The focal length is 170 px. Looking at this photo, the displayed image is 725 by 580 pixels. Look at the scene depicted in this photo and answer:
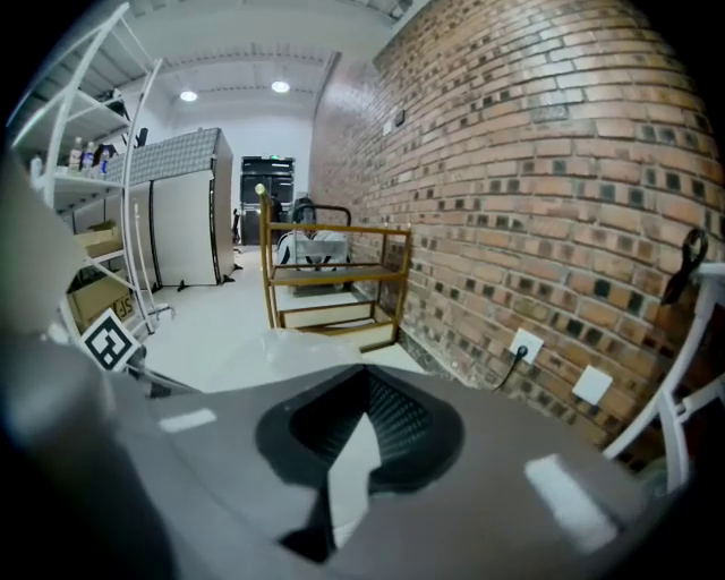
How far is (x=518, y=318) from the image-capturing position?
1.372ft

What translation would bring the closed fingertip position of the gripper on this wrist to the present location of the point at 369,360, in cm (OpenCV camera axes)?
(3.2, 35.4, 75.0)

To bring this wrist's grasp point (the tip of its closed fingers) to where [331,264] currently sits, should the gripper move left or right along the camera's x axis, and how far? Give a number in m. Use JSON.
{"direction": "left", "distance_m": 0.184}

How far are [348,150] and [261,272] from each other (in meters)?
1.974

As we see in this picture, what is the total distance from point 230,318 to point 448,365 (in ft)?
4.726

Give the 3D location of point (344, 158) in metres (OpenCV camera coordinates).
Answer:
(-0.234, -1.452, 1.710)

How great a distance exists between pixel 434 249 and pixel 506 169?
42.4cm

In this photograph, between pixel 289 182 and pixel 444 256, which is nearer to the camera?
pixel 444 256

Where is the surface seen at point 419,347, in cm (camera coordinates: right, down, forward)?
(28.1, 32.8, 83.1)

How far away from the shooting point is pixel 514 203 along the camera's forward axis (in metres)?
0.393

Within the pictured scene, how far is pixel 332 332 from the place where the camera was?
0.781 m

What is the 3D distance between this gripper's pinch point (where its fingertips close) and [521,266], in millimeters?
567

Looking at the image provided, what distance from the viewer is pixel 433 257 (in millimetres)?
741

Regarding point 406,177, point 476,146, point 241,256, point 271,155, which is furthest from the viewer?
point 271,155

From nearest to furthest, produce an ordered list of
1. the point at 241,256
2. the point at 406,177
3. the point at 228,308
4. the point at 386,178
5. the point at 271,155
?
the point at 406,177
the point at 386,178
the point at 228,308
the point at 241,256
the point at 271,155

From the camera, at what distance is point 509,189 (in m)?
0.399

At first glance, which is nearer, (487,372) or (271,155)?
(487,372)

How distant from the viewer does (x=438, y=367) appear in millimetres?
712

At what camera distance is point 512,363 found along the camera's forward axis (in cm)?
42.4

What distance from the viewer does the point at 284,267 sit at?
0.845m

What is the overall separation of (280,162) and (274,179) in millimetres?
588

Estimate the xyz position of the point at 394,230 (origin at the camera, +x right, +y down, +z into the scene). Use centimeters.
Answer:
(13.2, -23.7, 73.8)

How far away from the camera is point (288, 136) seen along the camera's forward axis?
13.776 ft

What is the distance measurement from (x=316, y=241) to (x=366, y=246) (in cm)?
44.7

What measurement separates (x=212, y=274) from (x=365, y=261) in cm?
172.2

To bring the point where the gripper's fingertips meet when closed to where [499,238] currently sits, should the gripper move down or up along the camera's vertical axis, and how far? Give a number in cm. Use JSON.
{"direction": "up", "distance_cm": 19.9}
